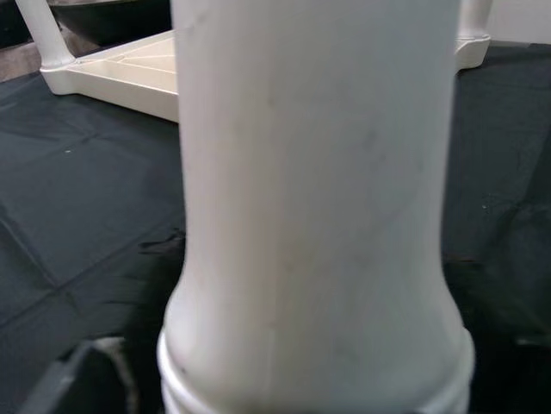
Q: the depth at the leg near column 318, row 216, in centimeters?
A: 5.3 cm
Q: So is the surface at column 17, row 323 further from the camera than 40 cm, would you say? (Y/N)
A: N
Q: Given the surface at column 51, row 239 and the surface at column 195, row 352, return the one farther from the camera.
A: the surface at column 51, row 239
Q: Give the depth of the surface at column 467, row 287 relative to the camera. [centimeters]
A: 7.2 cm
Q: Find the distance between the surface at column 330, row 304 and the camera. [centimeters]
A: 5.5 cm
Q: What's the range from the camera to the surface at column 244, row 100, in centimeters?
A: 5.2 cm
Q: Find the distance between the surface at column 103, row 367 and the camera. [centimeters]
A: 6.0 cm
